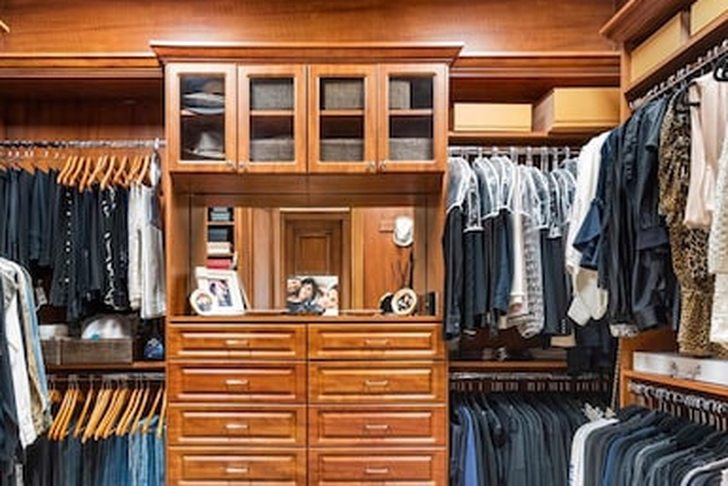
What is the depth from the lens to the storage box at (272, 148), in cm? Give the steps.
Edge pixels: (249, 149), (294, 149)
Physical span across the line of sight: about 20.0 cm
Span in pixels = 294 - 249 = 45 px
Focal length: about 620 px
Distance from the camera = focal length * physical span / span in pixels = 620 * 20.0 / 45 = 275.6 cm
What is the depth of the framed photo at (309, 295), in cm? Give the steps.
Edge pixels: (286, 295), (339, 295)
Physical span across the line of sight: about 25.6 cm
Span in pixels = 339 - 286 = 53 px
Distance from the camera = focal length * physical span / span in pixels = 620 * 25.6 / 53 = 299.5 cm
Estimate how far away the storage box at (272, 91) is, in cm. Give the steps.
Edge pixels: (249, 93), (294, 93)
Physical span across the line of sight: about 20.0 cm
Span in pixels = 294 - 249 = 45 px
Distance from the camera = focal length * physical span / span in pixels = 620 * 20.0 / 45 = 275.6 cm
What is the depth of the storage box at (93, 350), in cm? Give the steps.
Edge pixels: (60, 352), (134, 352)
Physical span across the line of sight: about 34.5 cm
Span in pixels = 134 - 60 = 74 px
Distance from the camera = focal length * physical span / span in pixels = 620 * 34.5 / 74 = 289.1 cm
